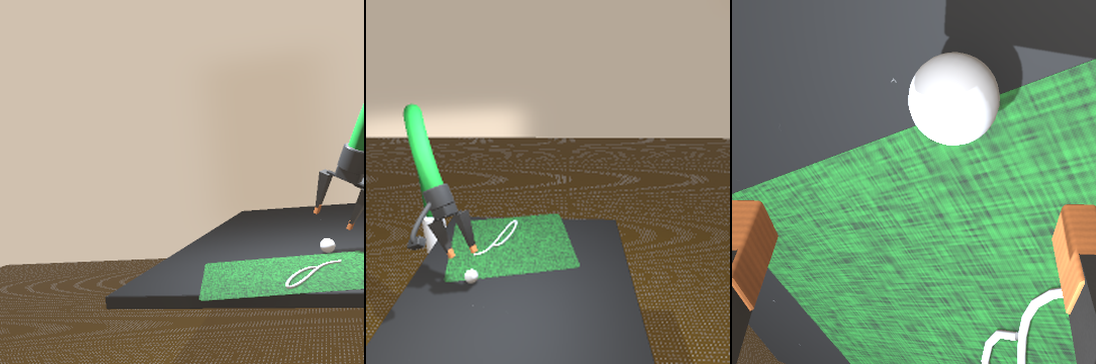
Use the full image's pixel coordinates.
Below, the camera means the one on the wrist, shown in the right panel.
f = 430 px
Relative to the point at (847, 18), the point at (800, 110) is further back by 2.5 inches.
In camera coordinates, the ball seen at (954, 98) has a depth of 6.6 inches.
From the lens, the point at (936, 192) is about 10.2 inches away.
The range from the camera to the point at (804, 109) is 10.9 inches.
The vector from the point at (800, 110) to the ball seen at (954, 98) has a length of 5.7 inches.
